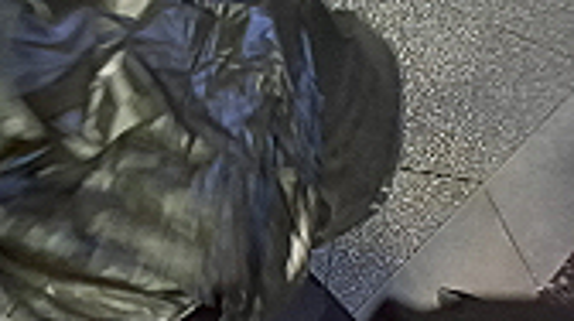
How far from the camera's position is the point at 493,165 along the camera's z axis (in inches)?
43.00

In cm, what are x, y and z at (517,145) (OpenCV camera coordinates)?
(84.2, -5.7, 113.1)

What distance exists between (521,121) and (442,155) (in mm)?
386

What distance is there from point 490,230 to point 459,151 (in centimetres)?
30.3

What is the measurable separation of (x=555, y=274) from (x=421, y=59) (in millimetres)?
984

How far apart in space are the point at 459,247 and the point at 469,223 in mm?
90

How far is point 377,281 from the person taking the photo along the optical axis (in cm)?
92.7

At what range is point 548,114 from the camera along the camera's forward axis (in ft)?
3.908

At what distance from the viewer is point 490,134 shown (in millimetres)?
1092

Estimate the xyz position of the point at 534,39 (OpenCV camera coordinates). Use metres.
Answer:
(0.931, -0.458, 1.164)

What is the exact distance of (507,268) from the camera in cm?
110.2

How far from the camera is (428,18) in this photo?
1013 mm

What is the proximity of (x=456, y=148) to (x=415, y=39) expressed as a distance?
1.263 feet

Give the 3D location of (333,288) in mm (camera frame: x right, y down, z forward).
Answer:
(132, 368, 889)

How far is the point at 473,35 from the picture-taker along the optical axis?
108.3cm

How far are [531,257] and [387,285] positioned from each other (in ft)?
2.068

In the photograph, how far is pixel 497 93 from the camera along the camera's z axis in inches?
43.57

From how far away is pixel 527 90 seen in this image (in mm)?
1147
